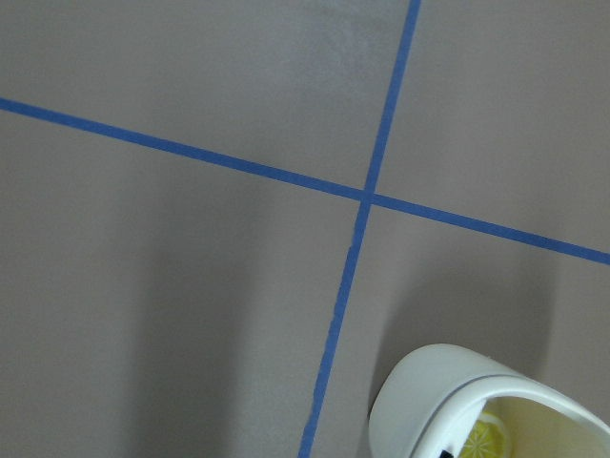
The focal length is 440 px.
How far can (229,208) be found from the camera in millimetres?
389

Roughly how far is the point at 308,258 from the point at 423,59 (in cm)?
20.8

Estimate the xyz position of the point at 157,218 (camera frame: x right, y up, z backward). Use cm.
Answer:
(-13.0, 0.8, -38.7)

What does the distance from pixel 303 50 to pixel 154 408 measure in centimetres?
34.2

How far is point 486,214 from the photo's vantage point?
39.7 centimetres

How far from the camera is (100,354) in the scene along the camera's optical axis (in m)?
0.381

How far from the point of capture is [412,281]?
1.287 feet

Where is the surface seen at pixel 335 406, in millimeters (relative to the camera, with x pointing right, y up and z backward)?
(25, -157, -386)

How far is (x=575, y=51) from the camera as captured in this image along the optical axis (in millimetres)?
406

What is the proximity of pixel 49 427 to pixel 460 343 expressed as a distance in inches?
14.37

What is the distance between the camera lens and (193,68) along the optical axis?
394 millimetres

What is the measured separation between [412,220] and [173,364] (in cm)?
24.4

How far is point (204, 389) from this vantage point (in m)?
0.382

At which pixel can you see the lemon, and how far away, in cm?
(486,437), 37.0 cm

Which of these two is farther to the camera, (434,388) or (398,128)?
(398,128)

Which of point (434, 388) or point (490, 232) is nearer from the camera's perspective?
point (434, 388)

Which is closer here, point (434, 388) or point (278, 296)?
point (434, 388)

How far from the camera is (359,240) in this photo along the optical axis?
1.287 feet
